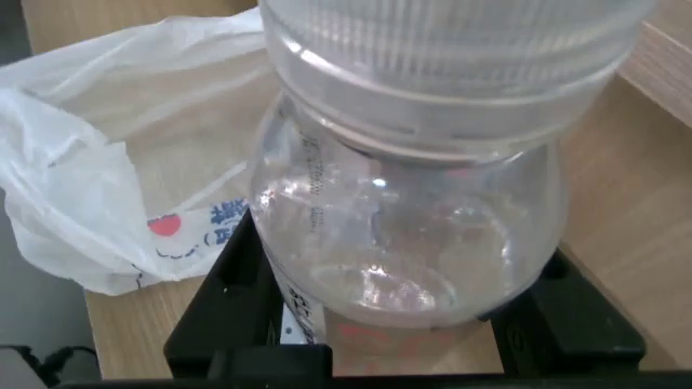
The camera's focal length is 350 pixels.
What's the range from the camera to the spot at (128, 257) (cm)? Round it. 24 cm
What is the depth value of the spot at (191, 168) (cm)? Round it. 38 cm
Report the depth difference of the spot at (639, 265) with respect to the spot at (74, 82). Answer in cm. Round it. 6 cm
